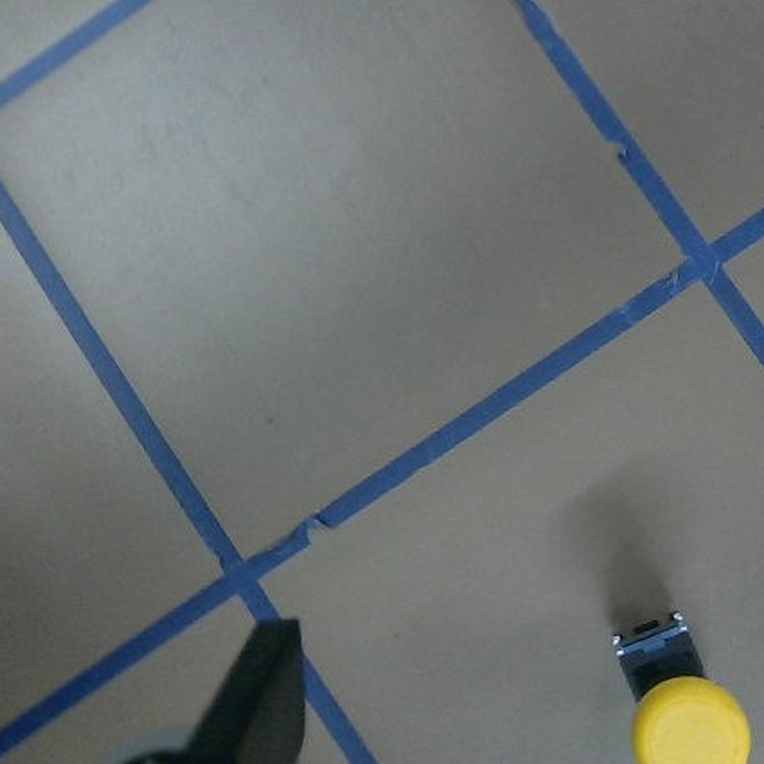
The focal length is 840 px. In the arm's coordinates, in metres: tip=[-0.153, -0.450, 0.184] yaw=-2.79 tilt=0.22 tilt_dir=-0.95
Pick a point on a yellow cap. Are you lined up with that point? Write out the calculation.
Yellow cap: pixel (691, 723)
Where the gripper would land: (547, 514)
Gap right in the image ≈ 0.046 m
Gap up in the image ≈ -0.061 m
Image right, in the arm's axes = (cos(yaw), sin(yaw)) = (cos(-2.79), sin(-2.79)) = (-0.939, -0.344)
Image up, in the arm's axes = (-sin(yaw), cos(yaw)) = (0.344, -0.939)
Move = gap right * image right + gap up * image up = 0.046 * (-0.939, -0.344) + (-0.061) * (0.344, -0.939) = (-0.064, 0.041) m
Target = tip + move = (-0.153, -0.450) + (-0.064, 0.041) = (-0.217, -0.409) m
Length of the move = sqrt((-0.064)^2 + 0.041^2) = 0.076 m
Lined up (within 0.02 m)? 0.076 >= 0.02, so no
